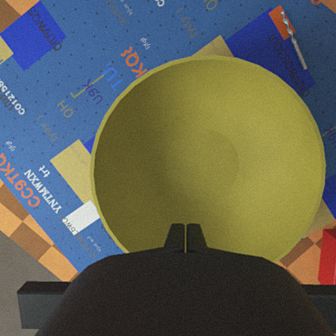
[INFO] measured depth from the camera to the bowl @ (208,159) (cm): 26.3
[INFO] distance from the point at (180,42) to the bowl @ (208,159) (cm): 11.4
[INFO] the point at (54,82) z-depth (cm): 26.4
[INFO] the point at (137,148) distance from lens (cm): 25.2
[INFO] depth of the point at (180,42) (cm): 24.8
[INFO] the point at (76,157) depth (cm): 27.6
